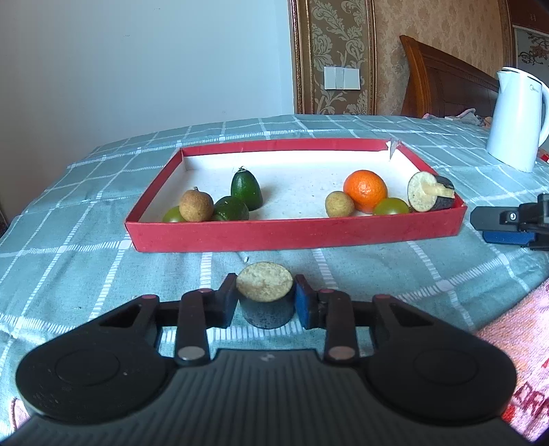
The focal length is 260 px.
Give the depth of the counter at pixel (68, 213) relative to the camera.
A: 20.6 in
B: 5.7 in
C: 10.8 in
C
Give the depth of the plain pale wall at pixel (144, 61) relative to the camera.
A: 5.3 in
B: 11.3 in
C: 24.2 in
D: 2.5 in
C
Give the depth of the white switch plate at pixel (342, 77) relative to the camera.
A: 33.0 in
B: 18.6 in
C: 10.5 in
A
Give the depth of the red tray at pixel (292, 233) relative to the camera.
A: 7.6 in
B: 3.9 in
A
